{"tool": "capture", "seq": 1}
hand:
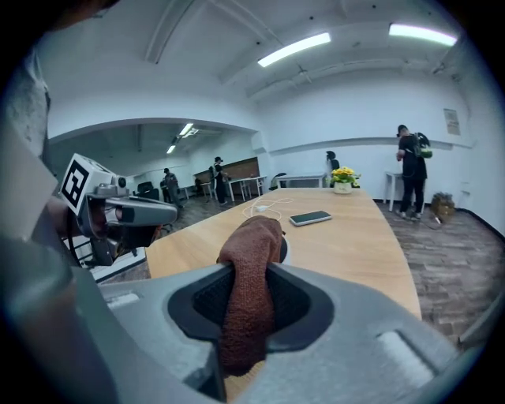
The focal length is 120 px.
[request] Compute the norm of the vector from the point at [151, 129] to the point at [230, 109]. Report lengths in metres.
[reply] 3.23 m.
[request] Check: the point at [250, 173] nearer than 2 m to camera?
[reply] No.
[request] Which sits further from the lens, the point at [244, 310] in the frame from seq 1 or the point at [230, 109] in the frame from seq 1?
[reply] The point at [230, 109] in the frame from seq 1.
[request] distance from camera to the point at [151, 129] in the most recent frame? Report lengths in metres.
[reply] 3.08 m.
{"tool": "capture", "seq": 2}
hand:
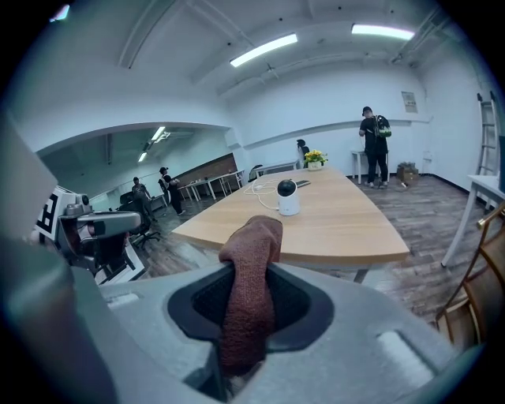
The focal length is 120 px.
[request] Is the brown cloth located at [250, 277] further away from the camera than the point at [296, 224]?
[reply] No.
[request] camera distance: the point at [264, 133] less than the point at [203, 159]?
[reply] Yes.
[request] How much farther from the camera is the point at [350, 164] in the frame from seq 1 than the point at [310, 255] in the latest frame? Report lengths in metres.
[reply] 2.00 m.
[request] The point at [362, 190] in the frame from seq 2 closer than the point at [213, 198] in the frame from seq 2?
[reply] Yes.
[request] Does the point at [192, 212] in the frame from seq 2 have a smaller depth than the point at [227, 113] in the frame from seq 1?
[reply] No.
